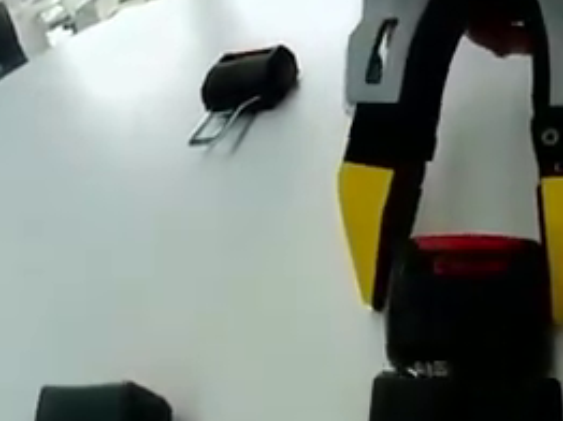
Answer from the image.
**Which one is closer to the lens, pixel (160,282) or pixel (192,117), in this image?**
Pixel (160,282).

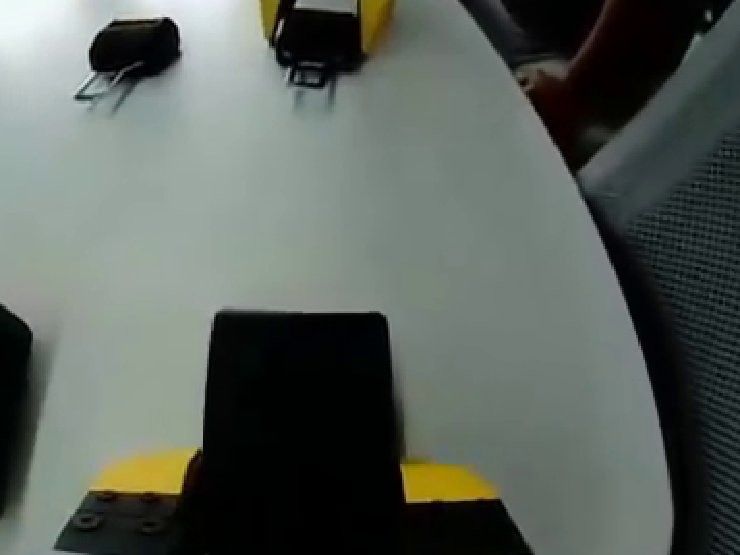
**Which one is closer to the lens, pixel (48,305) or pixel (115,487), in this image?**
Pixel (115,487).

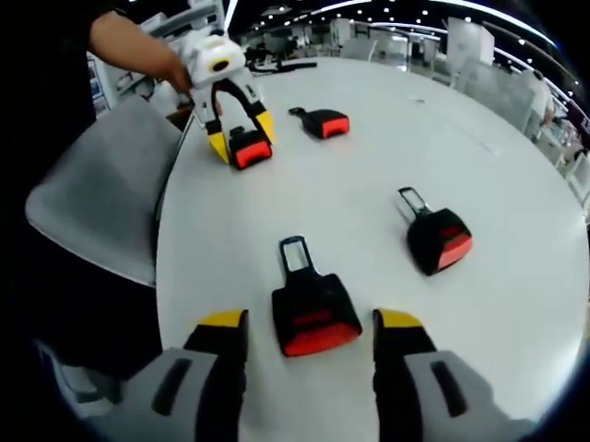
**Which one is closer to the lens, pixel (430,123) or pixel (411,373), in this image?**
Pixel (411,373).

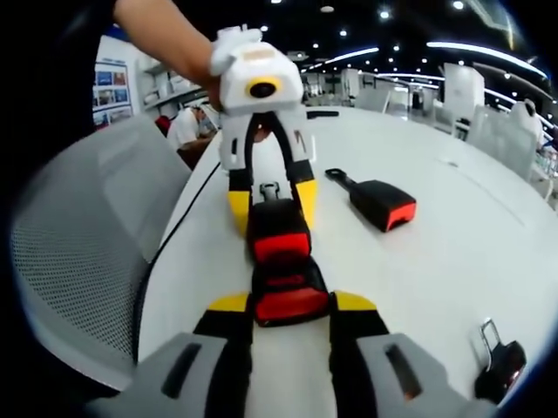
**Which one is closer to the lens, pixel (427,128) or pixel (312,326), in this image?**
Pixel (312,326).

